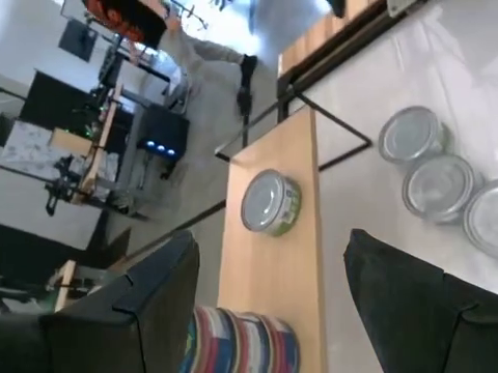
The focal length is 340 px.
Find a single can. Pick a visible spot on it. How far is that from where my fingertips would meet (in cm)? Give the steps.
Where the fingertips would meet: pixel (270, 248), depth ≈ 11.0 cm
Single can: pixel (267, 199), depth ≈ 43.0 cm
Forward = object depth - fingertip depth = 43.0 - 11.0 = 32.0 cm
Right of the fingertips ≈ 2.5 cm
Down from the fingertips ≈ -0.7 cm
Total distance = √(forward² + right² + down²) = √(32.0² + 2.5² + (-0.7)²) = 32.1 cm
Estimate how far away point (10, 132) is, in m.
3.474
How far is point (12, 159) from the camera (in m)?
3.438
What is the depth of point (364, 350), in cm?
45.0
